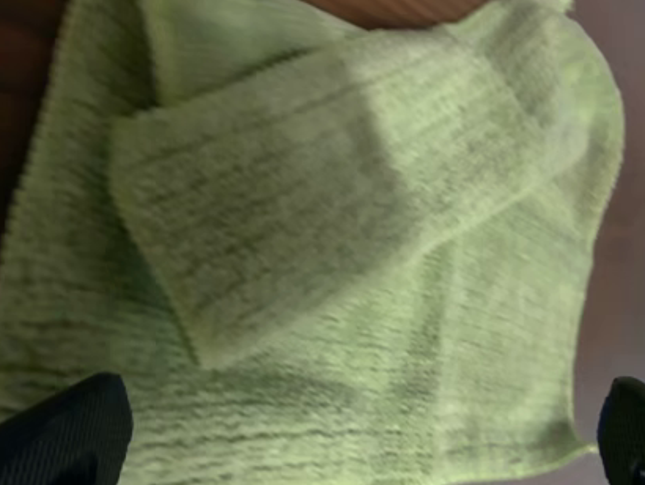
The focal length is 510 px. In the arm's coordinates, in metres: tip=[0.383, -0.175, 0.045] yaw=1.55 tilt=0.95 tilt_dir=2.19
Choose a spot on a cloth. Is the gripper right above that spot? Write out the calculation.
Cloth: pixel (316, 186)
Spot straight below the gripper: (242, 369)
Gap right in the image ≈ 0.021 m
Gap up in the image ≈ 0.044 m
Image right, in the arm's axes = (cos(yaw), sin(yaw)) = (cos(1.55), sin(1.55)) = (0.021, 1.000)
Image up, in the arm's axes = (-sin(yaw), cos(yaw)) = (-1.000, 0.021)
Move = gap right · image right + gap up · image up = 0.021 · (0.021, 1.000) + 0.044 · (-1.000, 0.021) = (-0.044, 0.022) m
Goal = tip + move = (0.383, -0.175) + (-0.044, 0.022) = (0.339, -0.153) m
Distance to move = √((-0.044)² + 0.022²) = 0.049 m
Lined up (within 0.02 m)? 0.049 ≥ 0.02, so no
